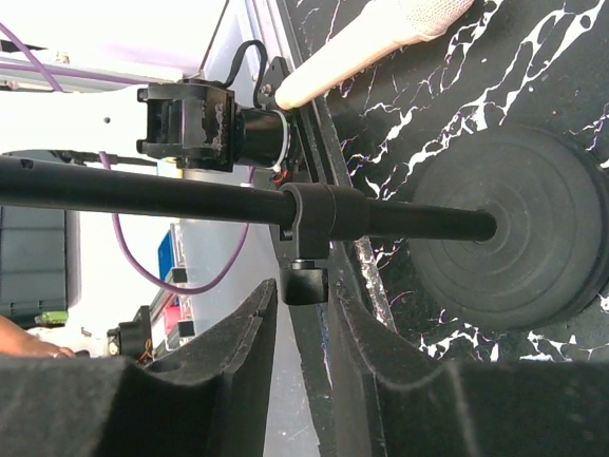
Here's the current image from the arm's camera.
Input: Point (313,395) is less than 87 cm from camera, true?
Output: Yes.
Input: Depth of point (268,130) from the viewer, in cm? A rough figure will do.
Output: 43
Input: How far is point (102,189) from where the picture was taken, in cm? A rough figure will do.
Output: 11
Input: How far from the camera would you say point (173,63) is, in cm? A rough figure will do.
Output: 72
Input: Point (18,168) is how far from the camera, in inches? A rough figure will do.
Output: 4
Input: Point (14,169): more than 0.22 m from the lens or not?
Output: No.
